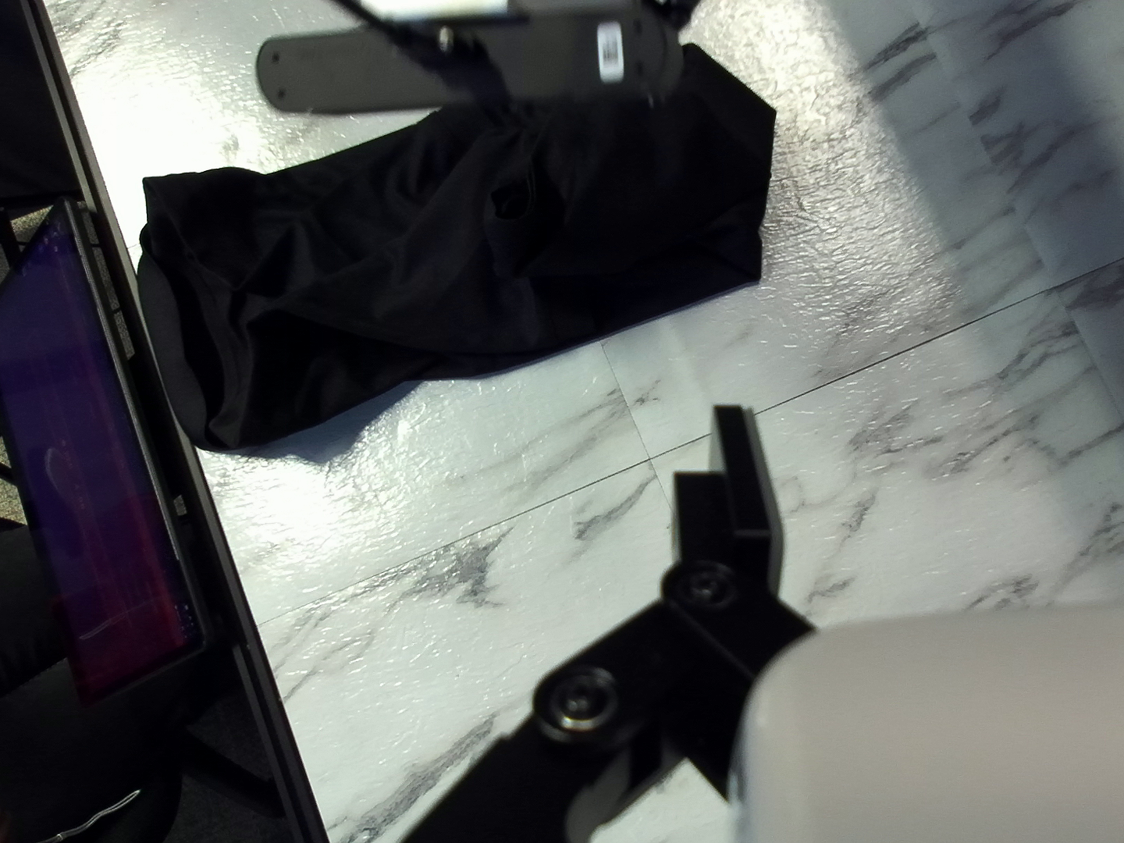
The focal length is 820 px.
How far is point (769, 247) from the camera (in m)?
0.59
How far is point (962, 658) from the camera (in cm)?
7.5
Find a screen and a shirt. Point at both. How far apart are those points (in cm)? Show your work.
Screen: pixel (80, 454), depth ≈ 61.7 cm
Shirt: pixel (439, 251), depth ≈ 57.7 cm
Offset across the image ≈ 31.4 cm
Depth offset = 61.7 − 57.7 = 4.0 cm
Distance = √(offset across the image² + depth offset²) = √(31.4² + 4.0²) = 31.7 cm
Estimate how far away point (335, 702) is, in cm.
57.7
